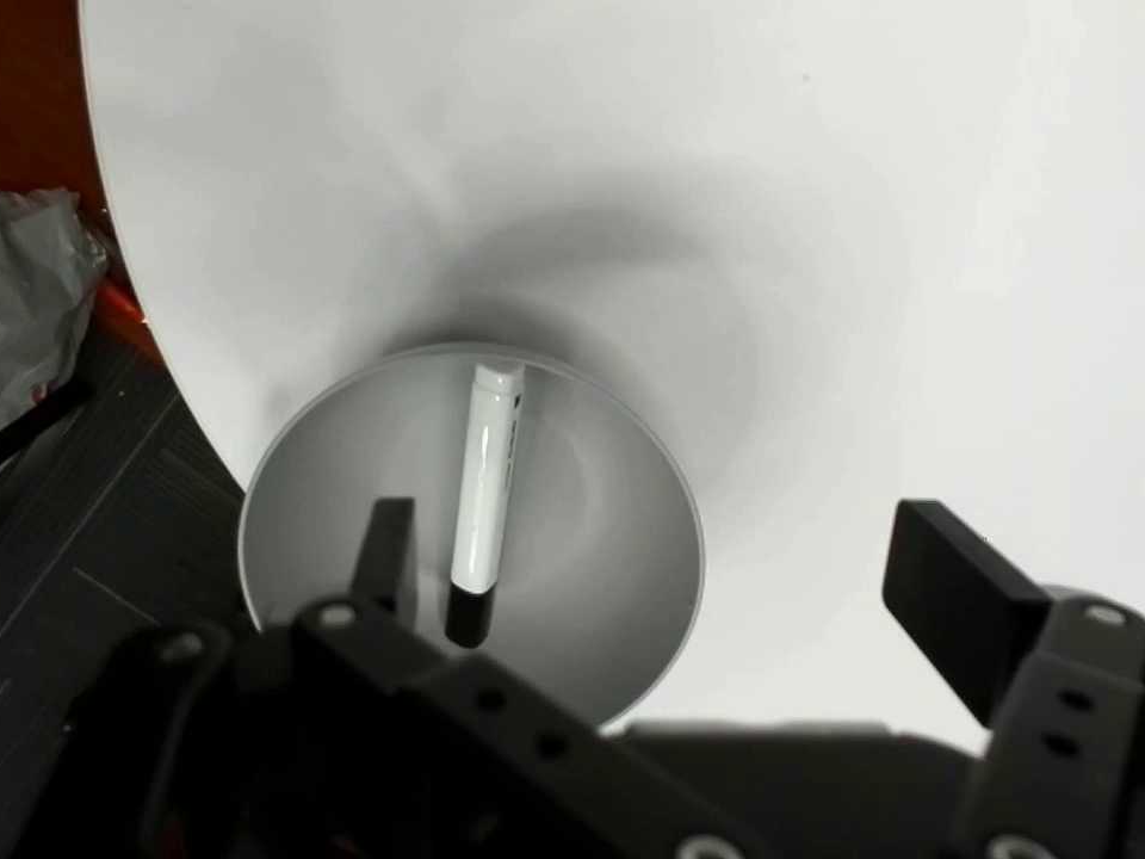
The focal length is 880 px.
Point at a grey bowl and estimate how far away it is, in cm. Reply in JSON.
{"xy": [598, 594], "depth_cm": 37.2}
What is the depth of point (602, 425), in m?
0.35
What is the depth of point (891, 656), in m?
0.41
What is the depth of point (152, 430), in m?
1.24
